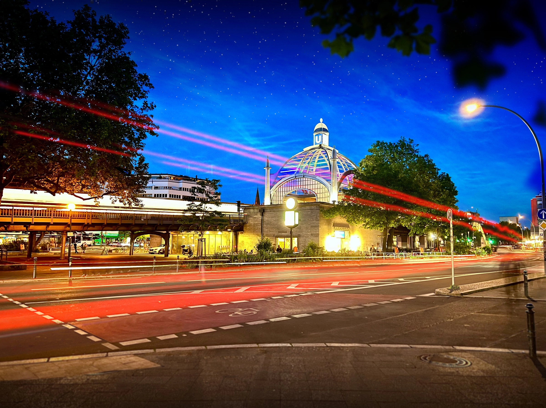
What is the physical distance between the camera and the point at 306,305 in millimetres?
13141

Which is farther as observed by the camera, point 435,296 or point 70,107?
point 70,107

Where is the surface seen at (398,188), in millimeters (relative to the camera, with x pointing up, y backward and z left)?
(1739, -44469, -14505)

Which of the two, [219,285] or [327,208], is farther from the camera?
[327,208]

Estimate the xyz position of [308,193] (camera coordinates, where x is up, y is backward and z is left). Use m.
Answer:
(1.82, -68.44, -6.35)

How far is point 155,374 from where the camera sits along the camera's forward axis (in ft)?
20.1

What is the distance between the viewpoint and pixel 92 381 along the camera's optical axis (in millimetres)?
5832

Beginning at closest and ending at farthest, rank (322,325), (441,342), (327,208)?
(441,342) → (322,325) → (327,208)

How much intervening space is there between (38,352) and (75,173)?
15659 mm

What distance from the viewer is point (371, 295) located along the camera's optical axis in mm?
15617

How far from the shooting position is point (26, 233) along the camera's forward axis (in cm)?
6031

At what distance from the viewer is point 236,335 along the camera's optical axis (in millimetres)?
8898

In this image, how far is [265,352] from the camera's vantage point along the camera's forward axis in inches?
296

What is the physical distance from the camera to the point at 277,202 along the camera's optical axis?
72.2 metres

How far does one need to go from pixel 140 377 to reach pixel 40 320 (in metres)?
6.22

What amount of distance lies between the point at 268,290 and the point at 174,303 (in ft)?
16.2

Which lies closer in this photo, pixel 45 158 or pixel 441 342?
pixel 441 342

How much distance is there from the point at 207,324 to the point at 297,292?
22.8 ft

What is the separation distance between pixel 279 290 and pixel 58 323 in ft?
30.3

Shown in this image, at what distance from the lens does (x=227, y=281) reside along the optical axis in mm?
21484

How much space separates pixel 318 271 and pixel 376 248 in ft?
90.3

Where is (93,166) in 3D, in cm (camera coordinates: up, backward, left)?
(207, -2091, 977)

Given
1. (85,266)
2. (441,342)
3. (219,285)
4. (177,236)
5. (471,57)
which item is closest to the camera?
(471,57)
